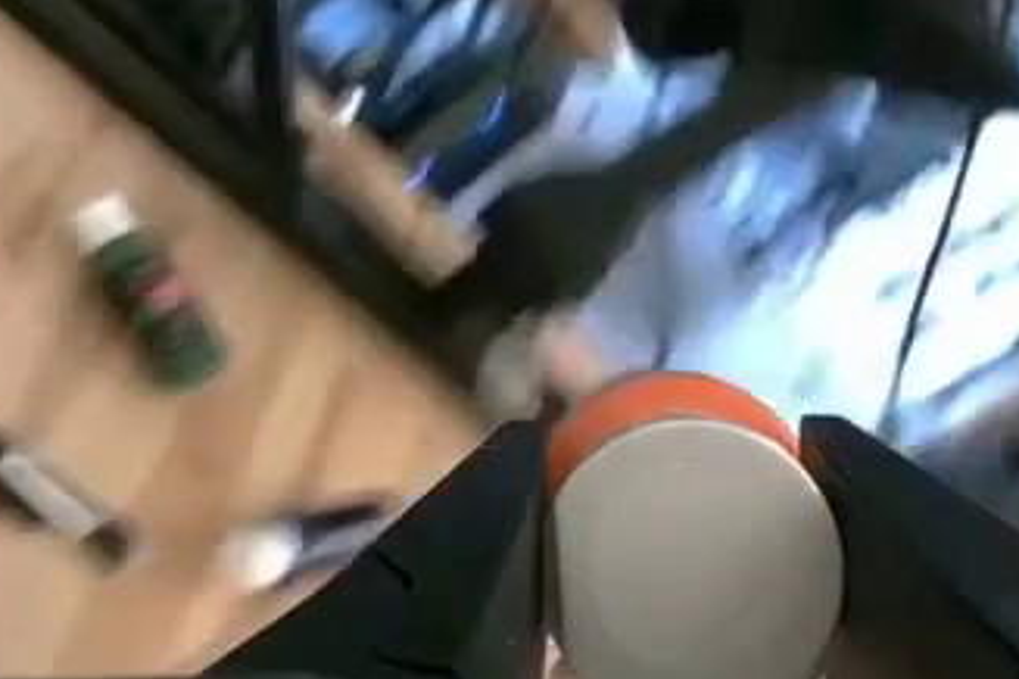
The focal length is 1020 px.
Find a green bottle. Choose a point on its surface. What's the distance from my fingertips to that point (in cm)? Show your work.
Where the fingertips would meet: pixel (698, 477), depth ≈ 10.9 cm
Green bottle: pixel (141, 281), depth ≈ 48.2 cm
Ahead = object depth − fingertip depth = 48.2 − 10.9 = 37.3 cm
Right of the fingertips ≈ -22.8 cm
Down from the fingertips ≈ -2.9 cm
Straight-line distance = √(ahead² + right² + down²) = √(37.3² + (-22.8)² + (-2.9)²) = 43.8 cm
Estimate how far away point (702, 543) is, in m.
0.09
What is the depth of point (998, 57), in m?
0.21
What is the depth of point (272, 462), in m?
0.52
